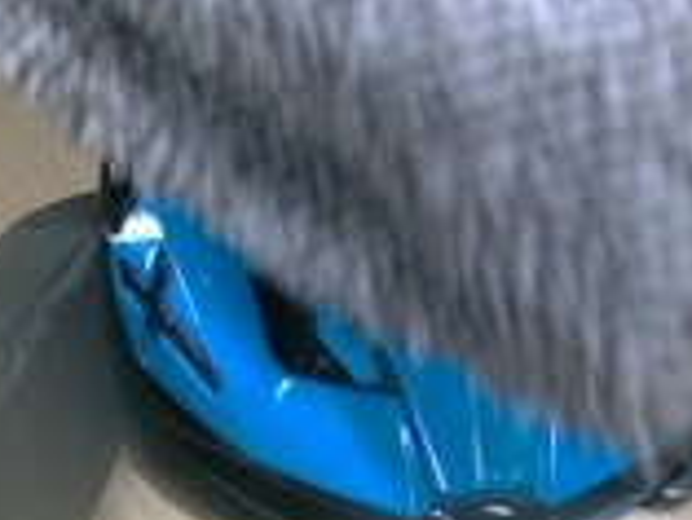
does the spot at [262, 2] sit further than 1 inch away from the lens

yes

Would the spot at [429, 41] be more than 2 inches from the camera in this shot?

yes

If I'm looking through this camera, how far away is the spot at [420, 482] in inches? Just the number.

2.9

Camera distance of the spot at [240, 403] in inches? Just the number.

2.9

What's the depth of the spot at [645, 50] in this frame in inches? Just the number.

2.6

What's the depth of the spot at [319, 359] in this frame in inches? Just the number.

2.9

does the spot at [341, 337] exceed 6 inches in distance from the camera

no

